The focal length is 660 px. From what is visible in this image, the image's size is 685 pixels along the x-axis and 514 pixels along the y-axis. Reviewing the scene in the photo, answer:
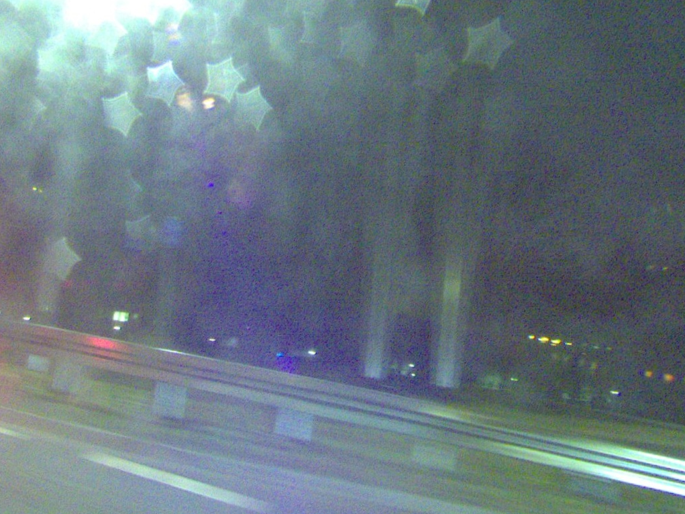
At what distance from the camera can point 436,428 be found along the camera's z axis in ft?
19.6

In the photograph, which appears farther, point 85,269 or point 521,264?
point 521,264

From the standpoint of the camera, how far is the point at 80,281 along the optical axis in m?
49.2

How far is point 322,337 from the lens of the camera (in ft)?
20.3

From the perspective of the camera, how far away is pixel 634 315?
196 feet

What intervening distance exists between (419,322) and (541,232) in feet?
214

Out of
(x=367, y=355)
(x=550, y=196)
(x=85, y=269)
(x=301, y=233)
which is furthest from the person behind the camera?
(x=550, y=196)

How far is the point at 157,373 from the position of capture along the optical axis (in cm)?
616

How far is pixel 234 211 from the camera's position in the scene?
2035 inches

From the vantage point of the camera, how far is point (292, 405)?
6054 millimetres

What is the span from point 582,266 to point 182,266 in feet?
199

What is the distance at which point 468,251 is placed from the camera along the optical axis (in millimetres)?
19050

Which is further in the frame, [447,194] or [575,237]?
[575,237]

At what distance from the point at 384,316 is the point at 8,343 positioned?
1236 cm

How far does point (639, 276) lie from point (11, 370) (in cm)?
6016

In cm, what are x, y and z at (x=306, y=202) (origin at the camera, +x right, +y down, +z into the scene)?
(-430, -598, 7639)

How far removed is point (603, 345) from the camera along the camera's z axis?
6673cm

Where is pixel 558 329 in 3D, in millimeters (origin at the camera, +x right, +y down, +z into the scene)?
(16999, 5676, 56440)

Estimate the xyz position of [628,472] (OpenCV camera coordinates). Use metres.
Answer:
(2.40, 1.77, 6.03)

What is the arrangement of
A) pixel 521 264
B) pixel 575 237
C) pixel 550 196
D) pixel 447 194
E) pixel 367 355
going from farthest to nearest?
pixel 550 196 > pixel 575 237 > pixel 521 264 > pixel 447 194 > pixel 367 355

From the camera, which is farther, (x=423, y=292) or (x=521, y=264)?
(x=521, y=264)

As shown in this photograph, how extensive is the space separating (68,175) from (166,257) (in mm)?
4154

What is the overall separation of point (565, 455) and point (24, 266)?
50212mm
